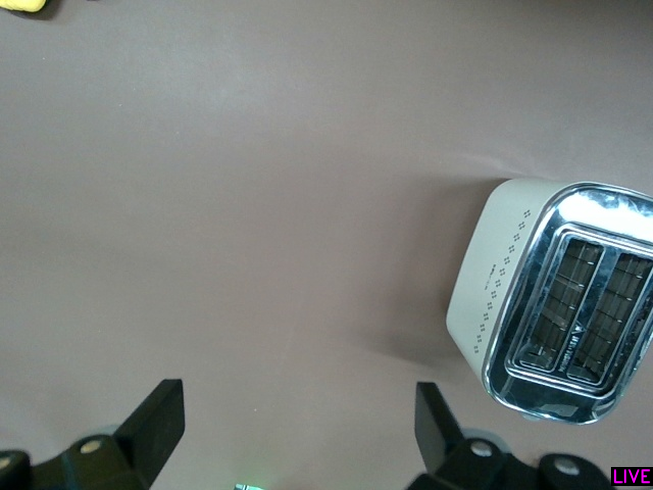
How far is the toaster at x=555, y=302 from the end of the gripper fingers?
0.362 m.

